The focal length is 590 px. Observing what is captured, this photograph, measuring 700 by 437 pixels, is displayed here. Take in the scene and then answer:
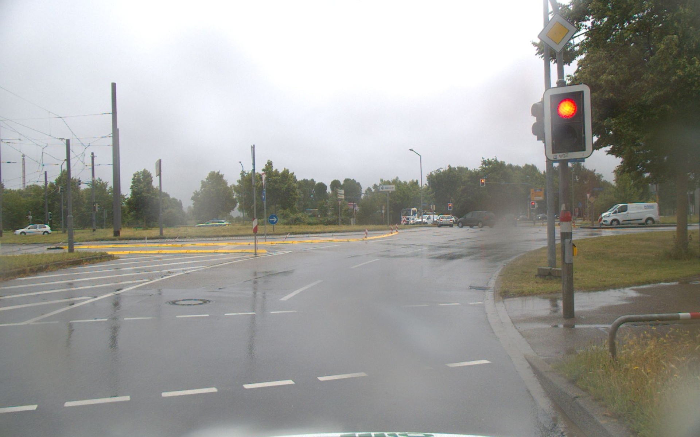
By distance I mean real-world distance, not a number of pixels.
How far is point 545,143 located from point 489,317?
2.60 m

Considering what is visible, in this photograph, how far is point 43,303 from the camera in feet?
32.1

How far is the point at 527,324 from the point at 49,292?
8.66 metres

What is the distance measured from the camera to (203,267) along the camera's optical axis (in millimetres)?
16323

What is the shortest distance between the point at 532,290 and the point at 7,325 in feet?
28.0

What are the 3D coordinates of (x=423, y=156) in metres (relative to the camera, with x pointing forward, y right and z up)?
(45.24, 5.17, 4.26)

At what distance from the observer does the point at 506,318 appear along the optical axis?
869 centimetres

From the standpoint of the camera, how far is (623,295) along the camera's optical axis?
10.1 meters

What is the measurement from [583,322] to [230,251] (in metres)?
15.7

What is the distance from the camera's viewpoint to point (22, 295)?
10.7m

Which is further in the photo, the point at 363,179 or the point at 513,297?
the point at 363,179

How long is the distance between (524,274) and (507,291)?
8.08ft

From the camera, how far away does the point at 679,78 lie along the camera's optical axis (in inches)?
564

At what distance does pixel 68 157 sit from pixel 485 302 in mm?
14317

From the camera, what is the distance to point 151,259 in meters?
19.1

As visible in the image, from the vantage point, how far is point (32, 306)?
947cm

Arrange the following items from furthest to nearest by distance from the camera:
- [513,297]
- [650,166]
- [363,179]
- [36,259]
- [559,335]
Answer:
[363,179] > [650,166] > [36,259] > [513,297] > [559,335]

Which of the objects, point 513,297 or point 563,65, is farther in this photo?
point 513,297

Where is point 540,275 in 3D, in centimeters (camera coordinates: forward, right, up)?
(1266, 397, -125)

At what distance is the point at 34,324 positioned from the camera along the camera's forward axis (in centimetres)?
795

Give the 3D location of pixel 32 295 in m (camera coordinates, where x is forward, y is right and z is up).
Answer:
(10.73, -5.89, -1.40)

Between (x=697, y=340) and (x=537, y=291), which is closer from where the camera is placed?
(x=697, y=340)

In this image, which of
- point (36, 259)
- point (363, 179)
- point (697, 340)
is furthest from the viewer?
point (363, 179)
